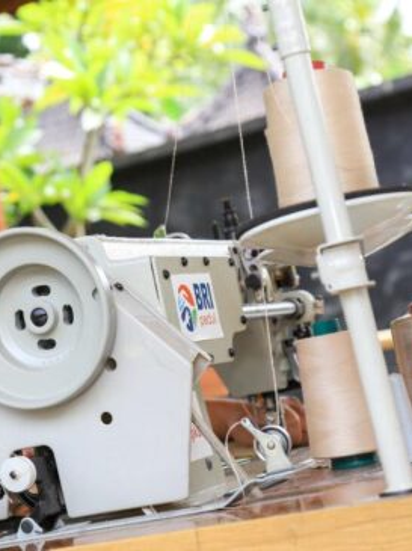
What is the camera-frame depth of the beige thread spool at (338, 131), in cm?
140.7
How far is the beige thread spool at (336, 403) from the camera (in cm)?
145.6
